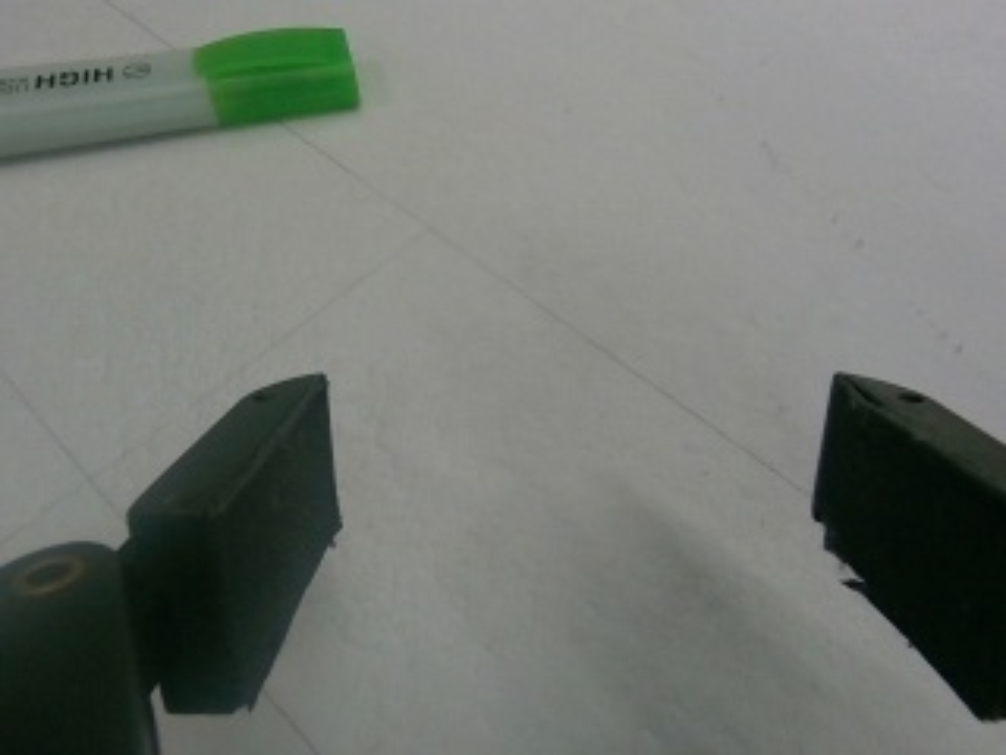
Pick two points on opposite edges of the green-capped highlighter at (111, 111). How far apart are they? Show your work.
Physical span: about 2.1 cm
Opposite edges: (104, 60), (116, 141)
Span in the image = sqrt((116 - 104)^2 + (141 - 60)^2) = 82 px
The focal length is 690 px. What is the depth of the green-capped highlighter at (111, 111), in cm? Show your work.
Distance = focal length * physical span / span in the image = 690 * 2.1 / 82 = 17.7 cm
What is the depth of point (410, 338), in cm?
15.5
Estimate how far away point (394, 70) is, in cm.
20.8
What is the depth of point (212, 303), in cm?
15.8
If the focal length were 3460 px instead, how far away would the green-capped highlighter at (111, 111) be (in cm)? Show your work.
Distance = focal length * physical span / span in the image = 3460 * 2.1 / 82 = 88.6 cm
